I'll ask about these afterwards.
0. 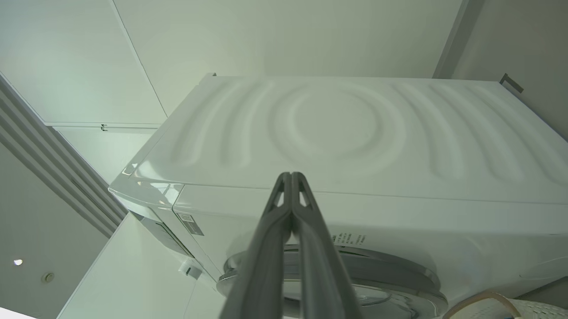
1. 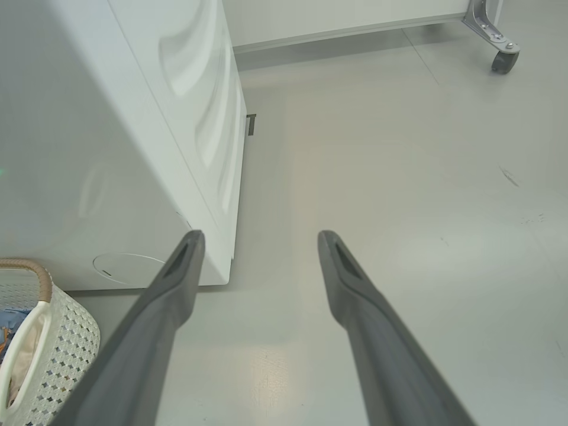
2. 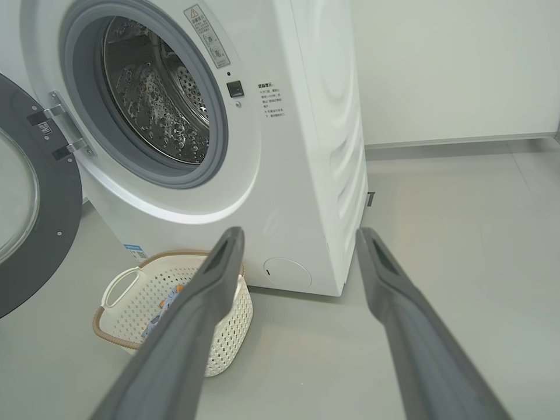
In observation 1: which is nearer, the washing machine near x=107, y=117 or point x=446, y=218 The nearer one is the washing machine near x=107, y=117.
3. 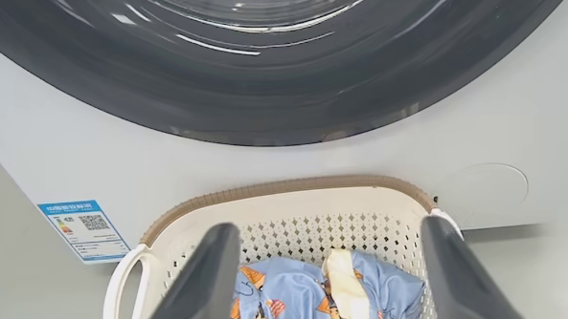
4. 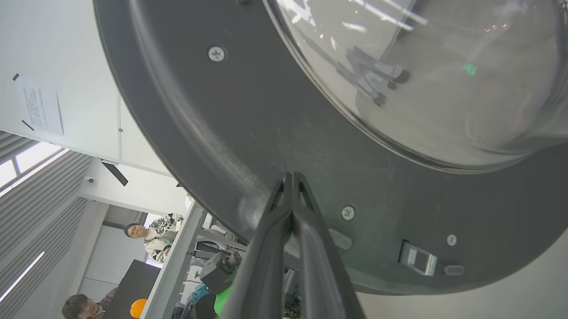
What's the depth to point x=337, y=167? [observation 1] Approximately 0.548 meters.
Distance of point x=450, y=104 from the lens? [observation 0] Depth: 0.485 meters.
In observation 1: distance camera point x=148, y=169 Around 0.212 meters.
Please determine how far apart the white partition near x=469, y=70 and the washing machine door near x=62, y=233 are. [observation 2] My estimate is 1.078 meters.
